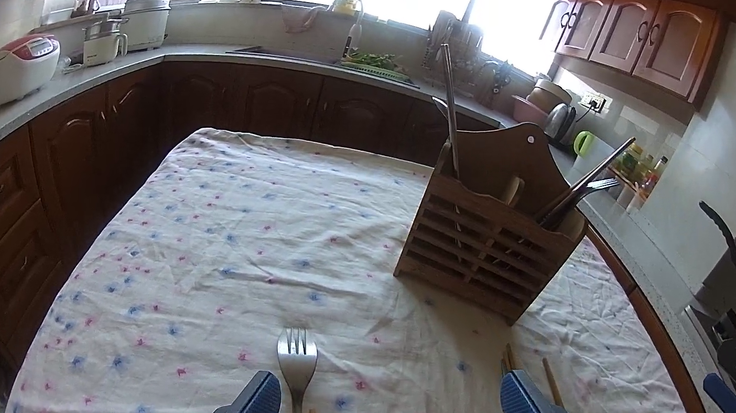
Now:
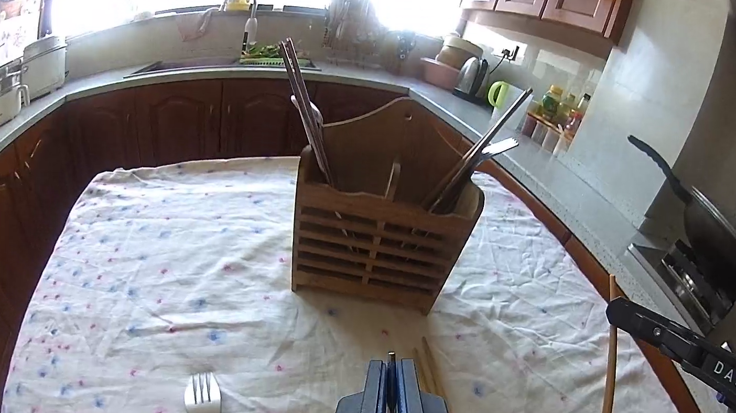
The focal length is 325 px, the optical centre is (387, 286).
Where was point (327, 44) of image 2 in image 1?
[426, 64]
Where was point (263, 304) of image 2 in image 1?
[366, 280]
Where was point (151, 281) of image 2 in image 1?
[254, 233]
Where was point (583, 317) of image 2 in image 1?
[639, 362]
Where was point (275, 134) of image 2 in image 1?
[365, 141]
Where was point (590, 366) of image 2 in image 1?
[640, 406]
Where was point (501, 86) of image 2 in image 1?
[587, 135]
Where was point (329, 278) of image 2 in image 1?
[434, 270]
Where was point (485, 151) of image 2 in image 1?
[589, 185]
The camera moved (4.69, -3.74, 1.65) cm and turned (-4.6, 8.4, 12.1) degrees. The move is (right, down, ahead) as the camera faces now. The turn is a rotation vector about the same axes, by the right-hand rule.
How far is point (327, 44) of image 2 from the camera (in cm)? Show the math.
Same point in image 1: (426, 64)
Lens distortion: too large to triangulate
Depth ≈ 117.9 cm
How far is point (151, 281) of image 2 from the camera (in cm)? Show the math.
Same point in image 1: (254, 233)
Lens distortion: too large to triangulate
Depth ≈ 26.0 cm
